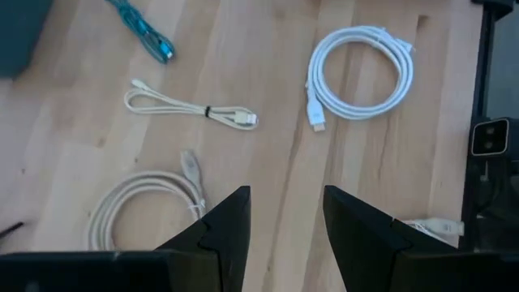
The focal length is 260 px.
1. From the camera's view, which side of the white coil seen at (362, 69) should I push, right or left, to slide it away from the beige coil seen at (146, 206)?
left
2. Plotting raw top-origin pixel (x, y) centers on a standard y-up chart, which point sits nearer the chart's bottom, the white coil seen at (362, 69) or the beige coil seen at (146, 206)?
the white coil
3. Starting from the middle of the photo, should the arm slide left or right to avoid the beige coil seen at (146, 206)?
right
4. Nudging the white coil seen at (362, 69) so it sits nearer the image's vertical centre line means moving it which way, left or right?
left
